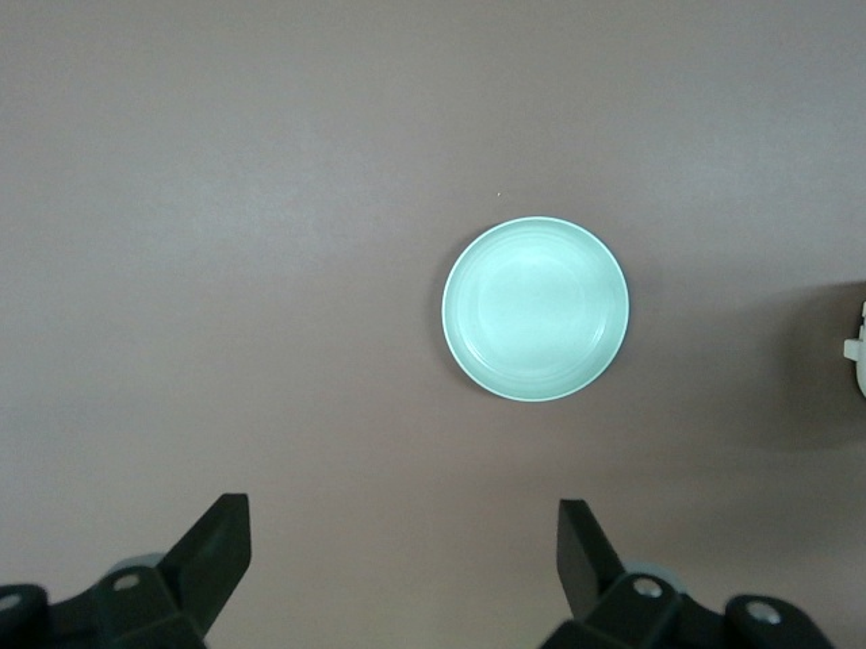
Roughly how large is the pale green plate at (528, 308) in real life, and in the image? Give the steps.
Real size ≈ 18.4 cm
Edge pixels: (443, 308), (628, 308)
Size in the image = 628 - 443 = 185 px
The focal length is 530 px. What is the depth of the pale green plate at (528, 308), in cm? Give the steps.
Distance from the camera = focal length * real size / size in the image = 530 * 18.4 / 185 = 52.7 cm
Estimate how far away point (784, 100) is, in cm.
50.3
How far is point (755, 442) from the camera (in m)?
0.549
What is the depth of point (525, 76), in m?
0.510
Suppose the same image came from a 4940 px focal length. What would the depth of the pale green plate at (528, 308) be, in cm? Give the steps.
Distance from the camera = focal length * real size / size in the image = 4940 * 18.4 / 185 = 491.3 cm
